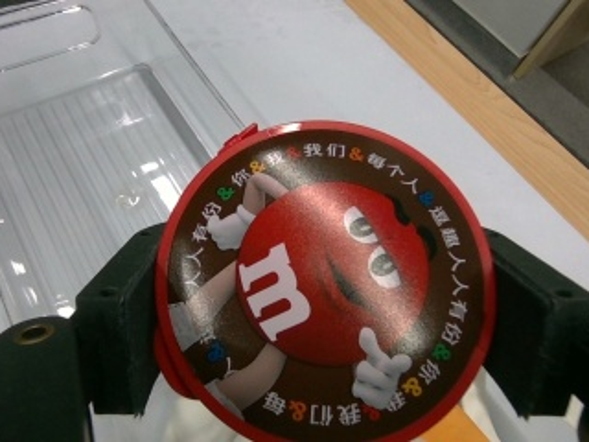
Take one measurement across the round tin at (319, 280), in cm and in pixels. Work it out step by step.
Real size ≈ 6.7 cm
Edge pixels: (157, 280), (492, 280)
Size in the image = 492 − 157 = 335 px
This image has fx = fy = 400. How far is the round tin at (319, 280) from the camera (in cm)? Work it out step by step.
Depth = focal length × real size / size in the image = 400 × 6.7 / 335 = 8.0 cm
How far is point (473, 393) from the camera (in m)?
0.261
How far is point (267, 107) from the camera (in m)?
0.357
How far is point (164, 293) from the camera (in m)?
0.080
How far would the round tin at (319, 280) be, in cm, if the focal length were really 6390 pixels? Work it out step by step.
Depth = focal length × real size / size in the image = 6390 × 6.7 / 335 = 127.8 cm
